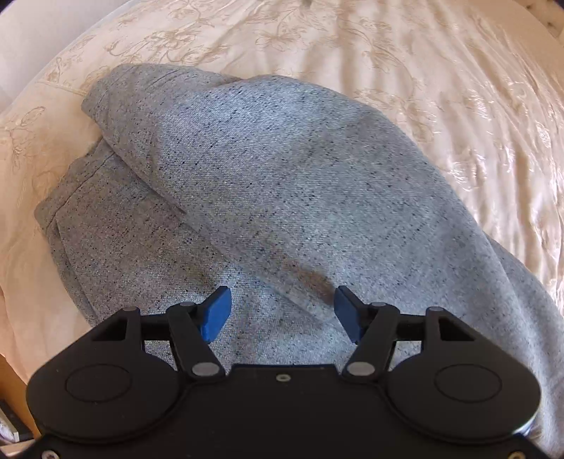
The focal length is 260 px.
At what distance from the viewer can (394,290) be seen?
14.9cm

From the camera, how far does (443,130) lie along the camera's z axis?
227mm

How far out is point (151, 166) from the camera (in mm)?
169

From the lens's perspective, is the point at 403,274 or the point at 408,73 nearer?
the point at 403,274

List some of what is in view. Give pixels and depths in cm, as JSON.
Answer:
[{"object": "cream embroidered bedspread", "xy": [441, 71], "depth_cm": 26.5}]

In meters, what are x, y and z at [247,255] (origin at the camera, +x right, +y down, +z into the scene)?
(-0.023, 0.015, 0.153)

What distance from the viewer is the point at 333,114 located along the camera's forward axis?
173mm

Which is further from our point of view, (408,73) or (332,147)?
(408,73)

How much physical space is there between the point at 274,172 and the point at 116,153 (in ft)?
0.484

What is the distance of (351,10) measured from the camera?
1.027 ft

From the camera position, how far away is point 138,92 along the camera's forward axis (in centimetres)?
19.1

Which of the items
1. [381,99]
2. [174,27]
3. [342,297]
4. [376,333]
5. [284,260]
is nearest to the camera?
[376,333]

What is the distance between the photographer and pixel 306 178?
0.157 metres

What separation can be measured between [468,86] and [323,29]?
22.4 cm

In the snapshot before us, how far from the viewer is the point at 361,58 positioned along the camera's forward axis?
0.261m

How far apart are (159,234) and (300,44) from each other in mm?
279

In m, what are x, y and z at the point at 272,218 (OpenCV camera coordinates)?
(-0.008, -0.007, 0.151)

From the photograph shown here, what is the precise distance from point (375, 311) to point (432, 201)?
10.3 cm
